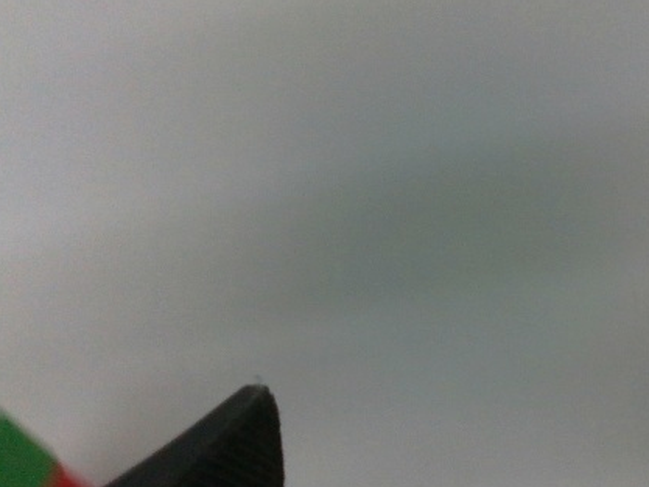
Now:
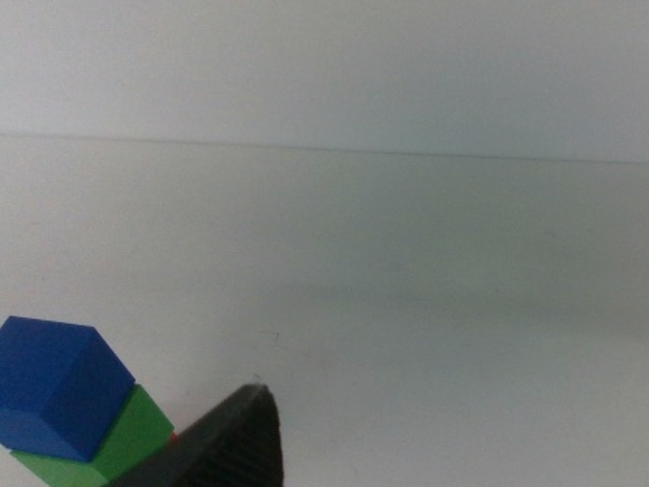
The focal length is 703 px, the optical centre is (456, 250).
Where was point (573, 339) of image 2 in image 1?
[488, 243]
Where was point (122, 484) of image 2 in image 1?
on the gripper
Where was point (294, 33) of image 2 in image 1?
[125, 12]
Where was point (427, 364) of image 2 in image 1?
[337, 308]
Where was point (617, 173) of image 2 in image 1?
[503, 80]
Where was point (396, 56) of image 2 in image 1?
[238, 11]
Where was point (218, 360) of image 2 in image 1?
[107, 364]
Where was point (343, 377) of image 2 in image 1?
[247, 345]
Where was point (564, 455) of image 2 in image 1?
[498, 355]
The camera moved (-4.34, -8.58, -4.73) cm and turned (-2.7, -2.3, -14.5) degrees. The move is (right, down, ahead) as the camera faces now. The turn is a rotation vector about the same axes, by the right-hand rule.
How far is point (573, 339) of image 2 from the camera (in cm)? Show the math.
In image 1: (488, 243)
Lens distortion: small
With the camera's turn undone = (488, 243) rotated by (2.7, 2.3, 14.5) degrees = (521, 222)
Shift in y = 222 - 339 = -117 px
Pixels from centre = 222 - 250 = -28 px
Depth = (focal length * move down - pixels from centre * move ahead) / shift = (703 * (-8.58) - (-28) * (-4.73)) / (-117) = (-6031.74 - 132.44) / (-117) = -6164.18 / (-117) = 52.7 cm
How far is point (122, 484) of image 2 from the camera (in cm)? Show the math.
In image 1: it moves with the camera, so can't triangulate
Depth ~ 8.4 cm
